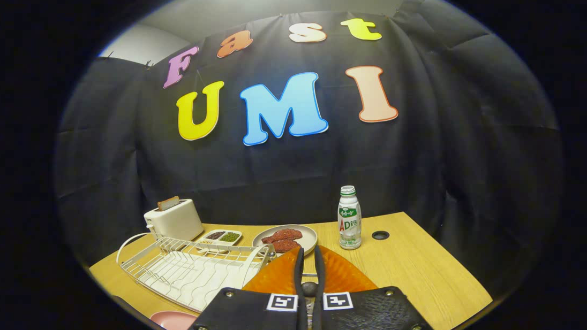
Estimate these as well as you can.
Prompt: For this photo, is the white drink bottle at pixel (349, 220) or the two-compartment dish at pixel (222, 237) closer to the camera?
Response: the white drink bottle

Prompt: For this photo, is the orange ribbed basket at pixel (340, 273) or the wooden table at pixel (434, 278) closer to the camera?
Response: the orange ribbed basket

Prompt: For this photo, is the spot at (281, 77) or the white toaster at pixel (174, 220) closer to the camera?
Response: the white toaster at pixel (174, 220)

